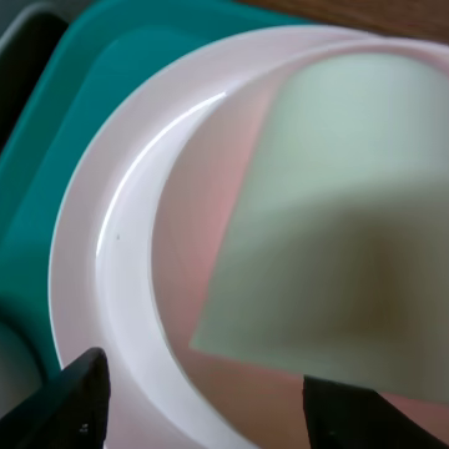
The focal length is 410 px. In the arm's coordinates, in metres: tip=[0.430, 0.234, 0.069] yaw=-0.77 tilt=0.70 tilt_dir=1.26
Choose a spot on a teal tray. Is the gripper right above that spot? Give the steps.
Teal tray: pixel (131, 35)
Spot straight below the gripper: (266, 343)
Error right in the picture ≈ -0.072 m
Error up in the picture ≈ 0.157 m
Picture right, in the arm's axes = (cos(yaw), sin(yaw)) = (cos(-0.77), sin(-0.77)) = (0.718, -0.696)
Picture up, in the arm's axes = (-sin(yaw), cos(yaw)) = (0.696, 0.718)
Move = error right × picture right + error up × picture up = -0.072 × (0.718, -0.696) + 0.157 × (0.696, 0.718) = (0.058, 0.163) m
Goal = tip + move = (0.430, 0.234) + (0.058, 0.163) = (0.488, 0.397) m
Length of the move = √(0.058² + 0.163²) = 0.173 m
Lined up (within 0.02 m)? 0.173 ≥ 0.02, so no
